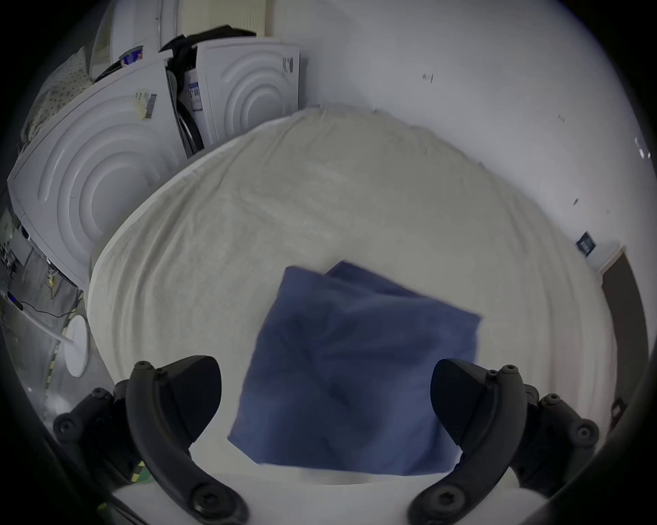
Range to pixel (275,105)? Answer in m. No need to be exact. Looks like 0.68 m.
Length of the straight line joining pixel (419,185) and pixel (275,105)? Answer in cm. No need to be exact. About 78 cm apart.
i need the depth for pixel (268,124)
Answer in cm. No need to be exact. 47 cm from the camera.
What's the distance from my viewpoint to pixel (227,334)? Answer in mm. The camera is 176 mm from pixel (227,334).
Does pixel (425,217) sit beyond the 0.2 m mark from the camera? Yes
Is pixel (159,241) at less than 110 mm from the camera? No
